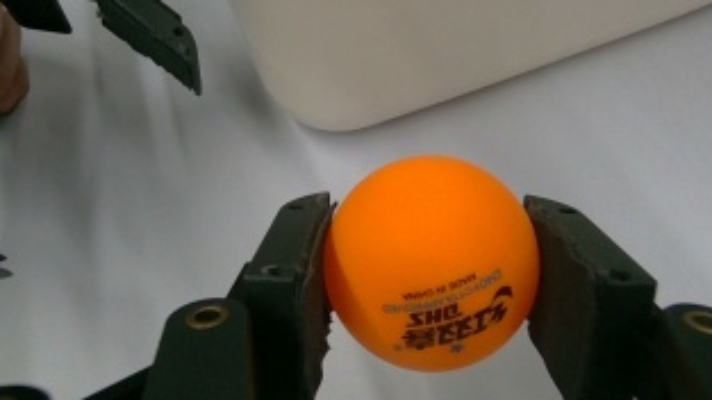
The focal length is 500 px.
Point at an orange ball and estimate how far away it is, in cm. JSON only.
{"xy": [428, 244], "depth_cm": 6.7}
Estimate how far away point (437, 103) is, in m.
0.218
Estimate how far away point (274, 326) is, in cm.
6.5
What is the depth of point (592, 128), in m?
0.208
